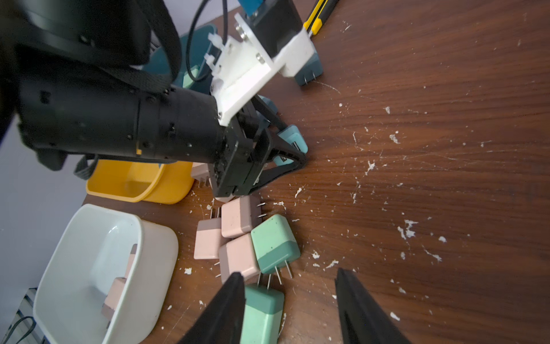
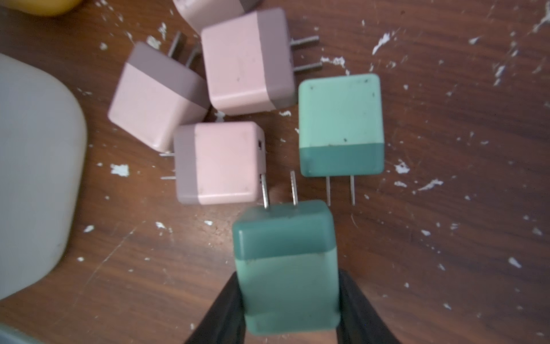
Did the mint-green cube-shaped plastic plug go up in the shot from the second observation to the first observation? no
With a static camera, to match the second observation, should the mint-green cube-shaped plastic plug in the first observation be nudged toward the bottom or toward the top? toward the top
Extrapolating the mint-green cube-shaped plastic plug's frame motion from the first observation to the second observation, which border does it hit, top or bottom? top
